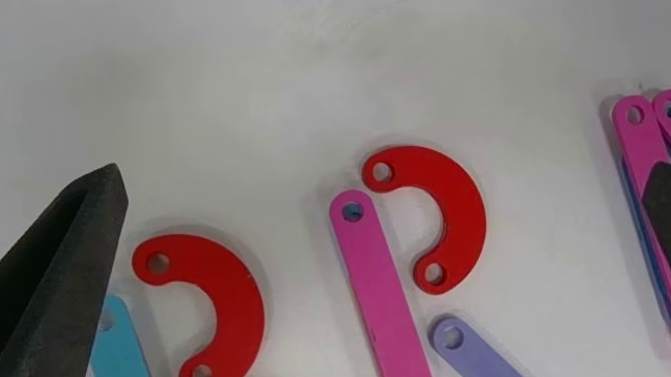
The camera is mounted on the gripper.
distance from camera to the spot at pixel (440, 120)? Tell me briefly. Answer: The camera is 12.2 in from the spot at pixel (440, 120).
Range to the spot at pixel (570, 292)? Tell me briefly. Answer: It's roughly 12.1 in from the lens.
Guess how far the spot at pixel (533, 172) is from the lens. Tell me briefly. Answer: About 12.3 in from the camera.
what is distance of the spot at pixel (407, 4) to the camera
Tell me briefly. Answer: Roughly 12.5 in from the viewpoint.
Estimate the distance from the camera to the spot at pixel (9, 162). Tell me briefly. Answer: Looks like 11.2 in.
